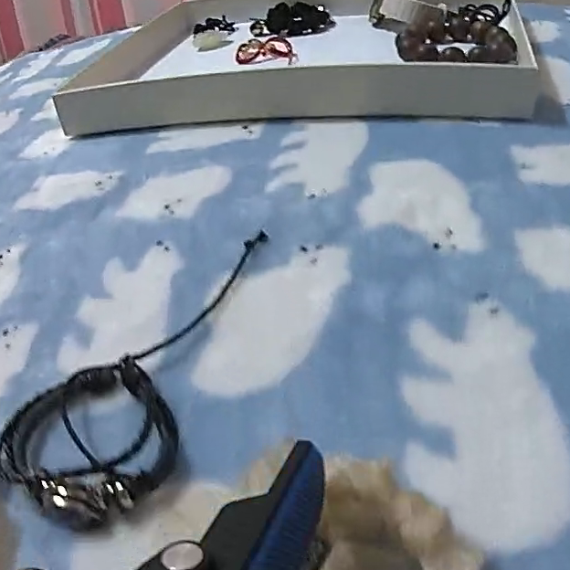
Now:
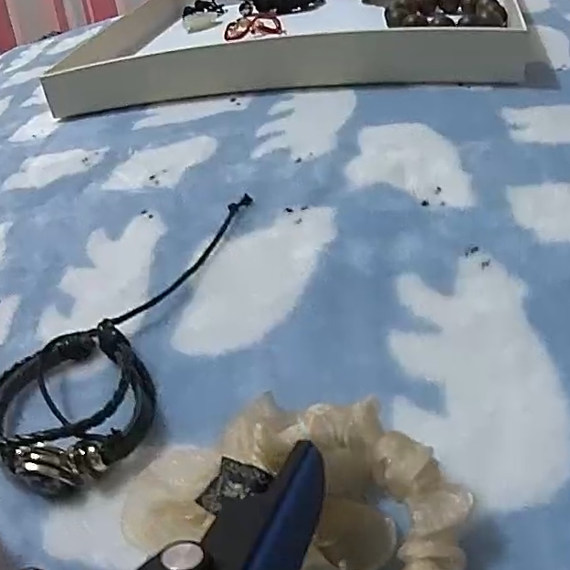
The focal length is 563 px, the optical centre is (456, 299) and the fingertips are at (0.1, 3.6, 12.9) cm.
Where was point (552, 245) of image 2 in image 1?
[558, 292]
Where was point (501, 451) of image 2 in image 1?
[509, 495]
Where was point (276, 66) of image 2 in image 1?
[288, 95]
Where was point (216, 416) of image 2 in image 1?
[238, 457]
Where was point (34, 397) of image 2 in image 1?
[57, 429]
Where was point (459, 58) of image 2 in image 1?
[469, 93]
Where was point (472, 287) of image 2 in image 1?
[482, 334]
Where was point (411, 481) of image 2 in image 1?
[425, 540]
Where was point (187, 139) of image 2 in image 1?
[201, 167]
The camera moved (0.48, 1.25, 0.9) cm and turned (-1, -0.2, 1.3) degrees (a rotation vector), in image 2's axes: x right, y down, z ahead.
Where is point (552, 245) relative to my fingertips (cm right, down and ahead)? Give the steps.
Same point in image 1: (558, 292)
Lens distortion: small
Without the rotation = (558, 292) rotated by (1, 0.2, -1.3) degrees = (560, 280)
Parallax in y = 280 - 245 = 35 px
Pixels from centre = 280 - 299 = -19 px
Depth = (focal length × move down - pixels from centre × move ahead) / parallax = (563 × 1.25 - (-19) × 0.9) / 35 = (703.75 - (-17.1)) / 35 = 720.85 / 35 = 20.6 cm
Right of the camera = (x - centre x) × depth / focal length = (552 - 456) × 20.6 / 563 = 3.5 cm
Down from the camera = (y - centre y) × depth / focal length = (245 - 299) × 20.6 / 563 = -2.0 cm
From the fingertips = (right, down, depth) - fingertips = (3.5, -2.0, 20.6) - (0.1, 3.6, 12.9) = (3.4, -5.6, 7.7) cm
Between the fingers? no
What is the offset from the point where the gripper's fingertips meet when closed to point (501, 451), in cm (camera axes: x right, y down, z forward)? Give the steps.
Same point in image 1: (509, 495)
Lens distortion: too large to triangulate
Estimated depth ≈ 14.4 cm
Right of the camera = (x - centre x) × depth / focal length = (501 - 456) × 14.4 / 563 = 1.2 cm
Down from the camera = (y - centre y) × depth / focal length = (451 - 299) × 14.4 / 563 = 3.9 cm
From the fingertips = (right, down, depth) - fingertips = (1.2, 3.9, 14.4) - (0.1, 3.6, 12.9) = (1.1, 0.3, 1.5) cm
Between the fingers? maybe
